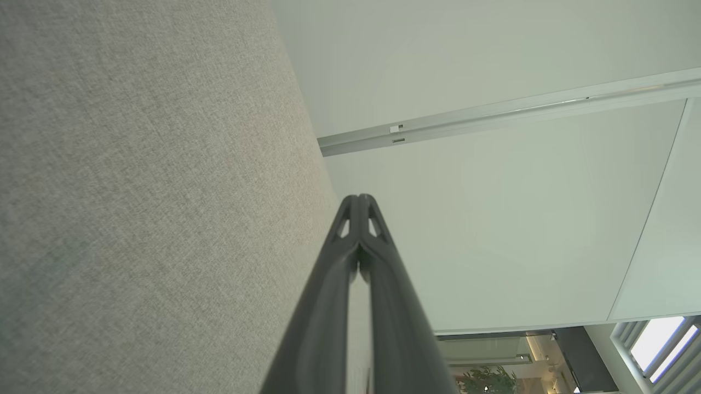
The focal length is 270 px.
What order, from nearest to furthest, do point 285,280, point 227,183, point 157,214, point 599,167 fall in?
point 157,214 < point 227,183 < point 285,280 < point 599,167

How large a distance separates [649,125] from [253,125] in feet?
3.294

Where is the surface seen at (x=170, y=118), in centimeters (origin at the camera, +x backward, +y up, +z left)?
(-16.6, 4.3, 11.7)

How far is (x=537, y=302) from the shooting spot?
1.089 m

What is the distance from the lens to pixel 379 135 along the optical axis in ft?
2.583

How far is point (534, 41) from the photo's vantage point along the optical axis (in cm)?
62.3

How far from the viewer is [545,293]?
1.054 metres

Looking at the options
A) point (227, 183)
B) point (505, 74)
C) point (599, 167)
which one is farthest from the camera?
point (599, 167)

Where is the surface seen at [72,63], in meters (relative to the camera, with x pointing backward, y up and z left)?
(-0.118, 0.058, 0.134)

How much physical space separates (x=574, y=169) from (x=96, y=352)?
3.375 feet

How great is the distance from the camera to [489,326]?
118.8 centimetres

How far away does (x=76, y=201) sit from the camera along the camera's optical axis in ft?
0.377

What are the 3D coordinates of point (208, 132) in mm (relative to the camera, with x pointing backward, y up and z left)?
(-196, 40, 108)

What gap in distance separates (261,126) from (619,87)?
87.9 centimetres

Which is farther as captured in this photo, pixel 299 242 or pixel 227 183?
pixel 299 242

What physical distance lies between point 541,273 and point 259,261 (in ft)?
3.744

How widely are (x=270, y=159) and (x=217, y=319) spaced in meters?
0.153

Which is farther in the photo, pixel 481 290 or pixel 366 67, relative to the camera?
pixel 481 290

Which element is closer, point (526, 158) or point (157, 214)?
point (157, 214)

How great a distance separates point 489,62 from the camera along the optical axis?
25.83 inches

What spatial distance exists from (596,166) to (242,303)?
0.990 meters

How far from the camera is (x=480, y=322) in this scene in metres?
1.195

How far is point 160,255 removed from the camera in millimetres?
150
